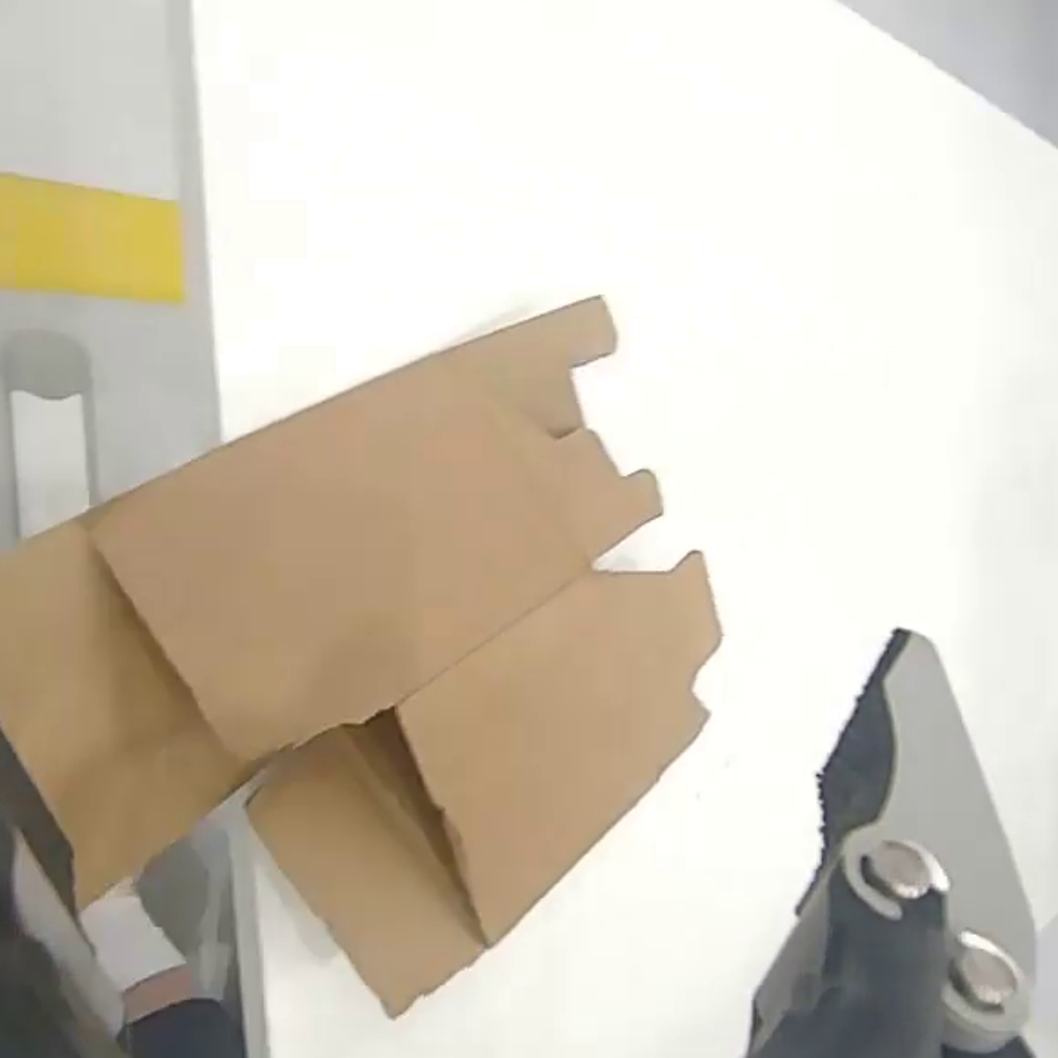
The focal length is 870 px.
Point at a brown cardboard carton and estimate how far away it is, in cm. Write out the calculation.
Location: (373, 588)
Endpoints: (229, 445), (448, 976)
Span in the image = √((448 − 229)² + (976 − 445)²) = 574 px
Real span ≈ 15.1 cm
Depth = focal length × real span / span in the image = 870 × 15.1 / 574 = 22.9 cm
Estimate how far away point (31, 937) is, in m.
0.079
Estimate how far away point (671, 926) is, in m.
0.340
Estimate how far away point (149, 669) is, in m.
0.207
